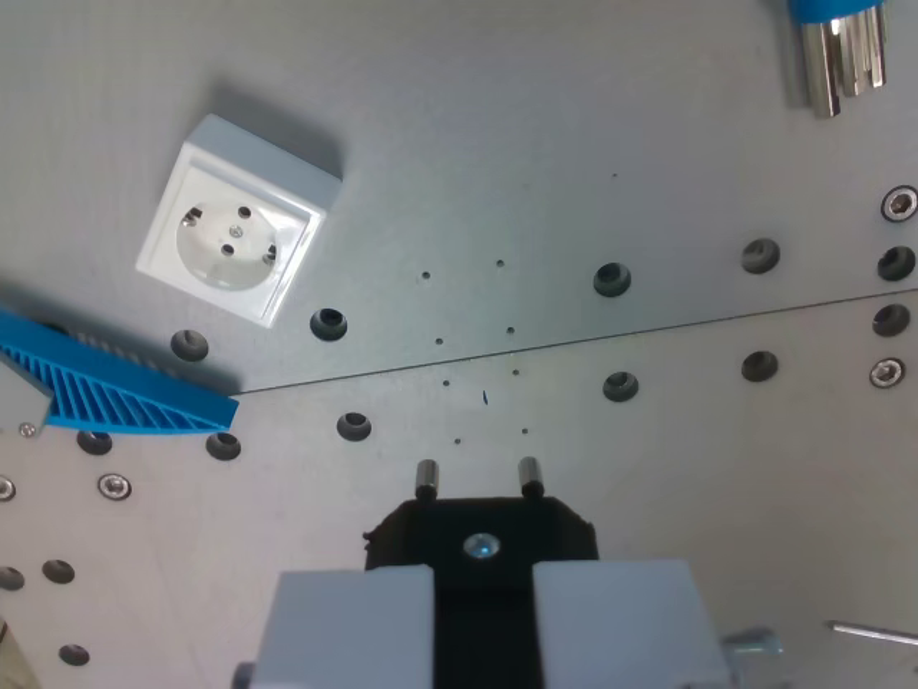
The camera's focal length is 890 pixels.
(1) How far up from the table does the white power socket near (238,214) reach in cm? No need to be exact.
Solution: 5 cm
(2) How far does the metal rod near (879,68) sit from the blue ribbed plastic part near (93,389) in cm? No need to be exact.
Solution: 36 cm
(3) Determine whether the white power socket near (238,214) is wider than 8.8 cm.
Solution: No
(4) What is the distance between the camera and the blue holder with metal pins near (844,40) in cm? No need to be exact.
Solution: 36 cm
